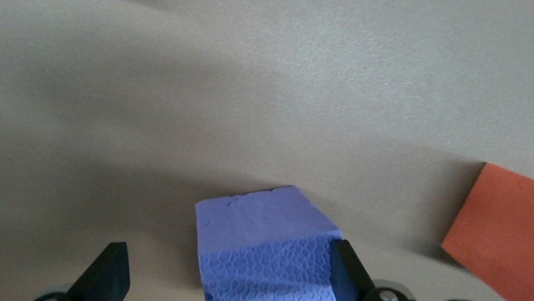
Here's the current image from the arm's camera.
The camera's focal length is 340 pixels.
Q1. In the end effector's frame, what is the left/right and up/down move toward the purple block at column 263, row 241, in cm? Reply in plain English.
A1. Pointing the fingers straight at the purple block at column 263, row 241 calls for a shift of 1.5 centimetres right and 1.4 centimetres up.

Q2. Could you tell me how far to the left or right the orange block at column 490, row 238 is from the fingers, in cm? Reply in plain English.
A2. Taken left-right from the claw, the orange block at column 490, row 238 is located 14.0 centimetres right.

